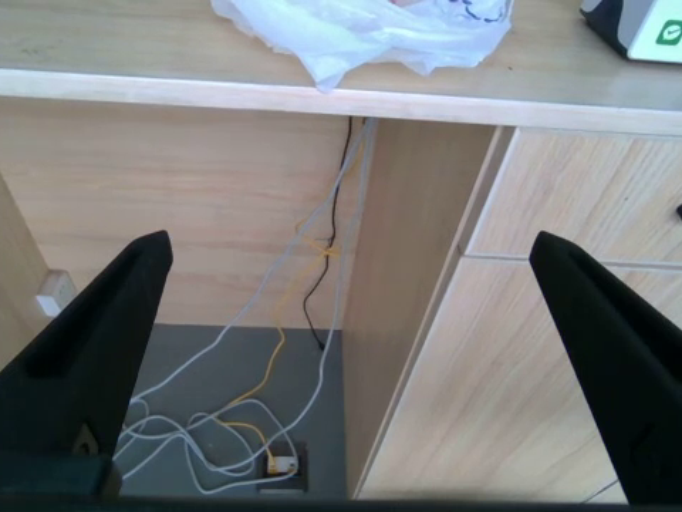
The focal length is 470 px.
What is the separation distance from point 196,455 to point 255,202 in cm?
61.4

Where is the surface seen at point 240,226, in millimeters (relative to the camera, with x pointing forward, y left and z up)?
(1075, 229, 66)

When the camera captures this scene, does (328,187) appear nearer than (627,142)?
No

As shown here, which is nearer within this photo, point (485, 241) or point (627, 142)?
point (627, 142)

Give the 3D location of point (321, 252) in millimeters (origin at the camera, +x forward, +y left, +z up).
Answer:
(1131, 46, 8)

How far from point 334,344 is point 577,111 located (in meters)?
1.048

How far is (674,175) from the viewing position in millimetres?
390

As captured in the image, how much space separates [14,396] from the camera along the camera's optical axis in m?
0.071

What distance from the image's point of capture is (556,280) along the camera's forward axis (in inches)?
4.81

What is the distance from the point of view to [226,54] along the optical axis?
13.59 inches

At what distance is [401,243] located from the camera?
0.665 m

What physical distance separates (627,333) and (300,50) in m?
0.257

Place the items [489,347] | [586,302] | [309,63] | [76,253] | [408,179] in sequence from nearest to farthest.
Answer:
[586,302] → [309,63] → [489,347] → [408,179] → [76,253]

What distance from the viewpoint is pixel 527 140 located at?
0.358 m

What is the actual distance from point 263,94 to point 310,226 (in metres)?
0.756

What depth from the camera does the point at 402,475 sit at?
839 mm

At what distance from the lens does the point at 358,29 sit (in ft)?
1.012

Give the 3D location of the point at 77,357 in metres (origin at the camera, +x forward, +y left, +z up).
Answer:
(0.082, 0.047, -0.018)

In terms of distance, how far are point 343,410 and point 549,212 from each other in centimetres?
91.2

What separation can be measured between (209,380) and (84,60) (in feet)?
3.361

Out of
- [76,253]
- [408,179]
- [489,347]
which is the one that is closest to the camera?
[489,347]

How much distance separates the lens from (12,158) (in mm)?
935

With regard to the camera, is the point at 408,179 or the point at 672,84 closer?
the point at 672,84
